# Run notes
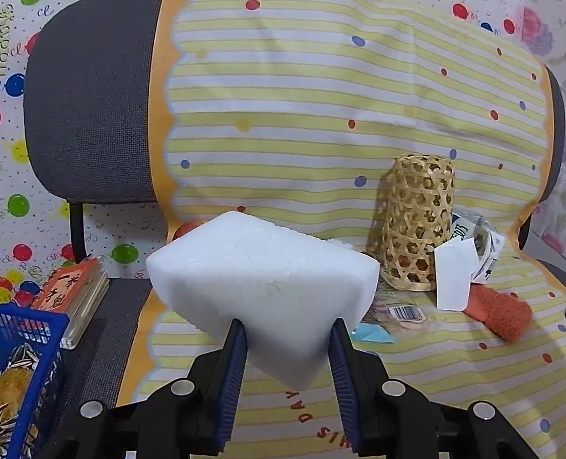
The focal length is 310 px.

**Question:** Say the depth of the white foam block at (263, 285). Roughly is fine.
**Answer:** roughly 0.12 m

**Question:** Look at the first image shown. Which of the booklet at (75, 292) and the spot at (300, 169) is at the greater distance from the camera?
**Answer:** the spot at (300, 169)

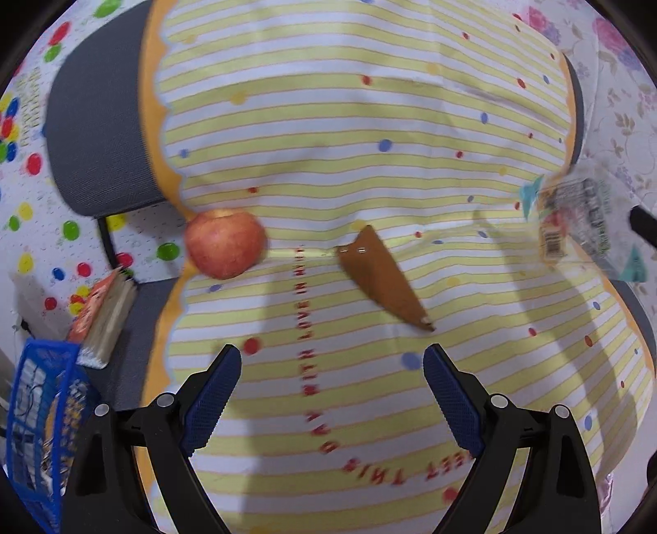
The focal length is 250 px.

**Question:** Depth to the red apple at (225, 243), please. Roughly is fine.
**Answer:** roughly 0.21 m

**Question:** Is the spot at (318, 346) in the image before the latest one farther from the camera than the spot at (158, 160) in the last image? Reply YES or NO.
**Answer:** NO

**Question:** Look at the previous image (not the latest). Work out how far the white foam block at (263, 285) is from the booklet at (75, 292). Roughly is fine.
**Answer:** roughly 0.23 m

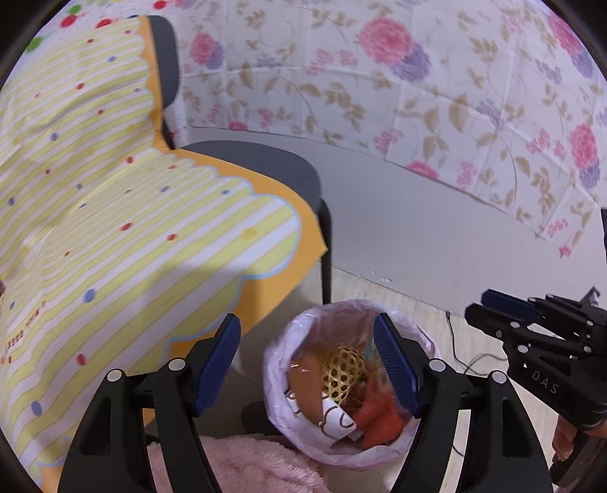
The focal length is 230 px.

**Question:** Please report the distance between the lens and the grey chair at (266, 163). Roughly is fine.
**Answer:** roughly 0.28 m

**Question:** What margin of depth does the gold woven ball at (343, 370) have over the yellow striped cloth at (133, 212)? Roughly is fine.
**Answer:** roughly 0.11 m

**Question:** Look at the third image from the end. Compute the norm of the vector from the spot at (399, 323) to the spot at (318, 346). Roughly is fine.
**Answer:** roughly 0.18 m

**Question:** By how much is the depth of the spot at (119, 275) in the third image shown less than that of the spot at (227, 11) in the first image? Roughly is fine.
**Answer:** 0.10 m

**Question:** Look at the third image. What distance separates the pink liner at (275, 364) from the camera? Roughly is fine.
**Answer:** roughly 0.30 m

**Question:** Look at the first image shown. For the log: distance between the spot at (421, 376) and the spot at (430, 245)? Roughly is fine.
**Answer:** roughly 0.13 m

